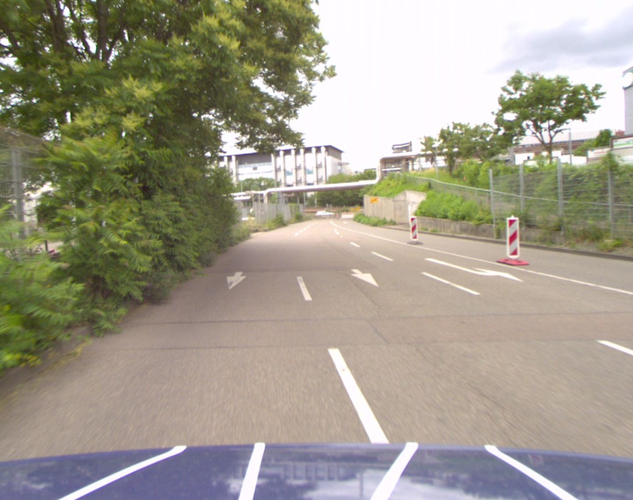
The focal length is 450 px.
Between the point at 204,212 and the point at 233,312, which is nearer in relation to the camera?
the point at 233,312

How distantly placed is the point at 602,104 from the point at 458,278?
20.7 metres

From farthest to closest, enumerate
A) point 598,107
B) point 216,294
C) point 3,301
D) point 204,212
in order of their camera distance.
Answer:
1. point 598,107
2. point 204,212
3. point 216,294
4. point 3,301

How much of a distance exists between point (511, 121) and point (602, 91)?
4.38 metres

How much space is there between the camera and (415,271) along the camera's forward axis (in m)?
11.6

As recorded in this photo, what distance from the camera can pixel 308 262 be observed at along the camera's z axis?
45.0ft

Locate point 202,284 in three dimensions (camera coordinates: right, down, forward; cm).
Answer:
(-291, 84, 1095)

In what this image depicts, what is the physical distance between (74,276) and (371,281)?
6.24m

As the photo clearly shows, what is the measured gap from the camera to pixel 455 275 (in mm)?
10961

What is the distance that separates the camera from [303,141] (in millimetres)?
19365

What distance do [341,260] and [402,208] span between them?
31.5 metres

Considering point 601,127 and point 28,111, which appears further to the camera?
point 601,127

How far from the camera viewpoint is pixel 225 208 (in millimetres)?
17833

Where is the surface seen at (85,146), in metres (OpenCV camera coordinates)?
(-3.61, -1.60, 6.47)

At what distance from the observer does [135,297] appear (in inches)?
290

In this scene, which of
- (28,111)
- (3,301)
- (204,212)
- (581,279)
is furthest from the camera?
(204,212)

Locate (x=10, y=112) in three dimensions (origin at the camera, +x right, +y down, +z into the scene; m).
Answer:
(-5.43, -2.42, 7.15)

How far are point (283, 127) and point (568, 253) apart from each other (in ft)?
34.5

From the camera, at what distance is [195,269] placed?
11.1m

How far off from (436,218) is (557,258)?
16.0 meters

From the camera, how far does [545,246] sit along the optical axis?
17.4m

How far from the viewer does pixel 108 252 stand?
534 centimetres

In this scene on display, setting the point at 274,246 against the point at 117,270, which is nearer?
the point at 117,270
